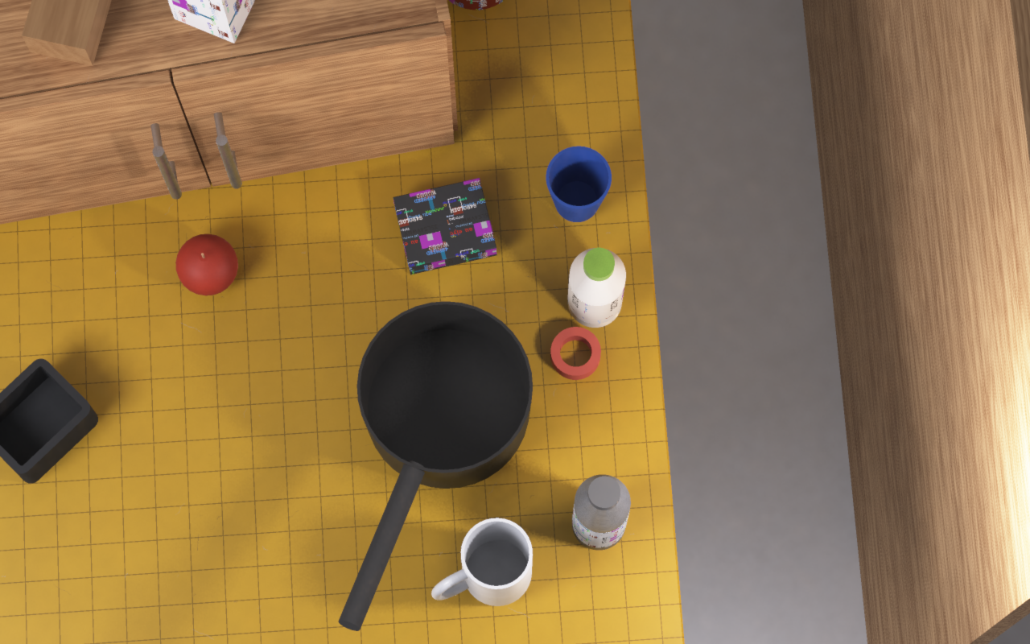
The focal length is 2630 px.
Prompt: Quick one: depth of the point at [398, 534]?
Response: 8.2 feet.

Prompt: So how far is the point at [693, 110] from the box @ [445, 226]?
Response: 3.0 feet.

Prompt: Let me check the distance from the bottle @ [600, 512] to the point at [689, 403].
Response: 3.1 feet.

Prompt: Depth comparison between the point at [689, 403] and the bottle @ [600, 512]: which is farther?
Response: The point at [689, 403].

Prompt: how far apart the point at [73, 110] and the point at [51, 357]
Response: 1.1 feet.

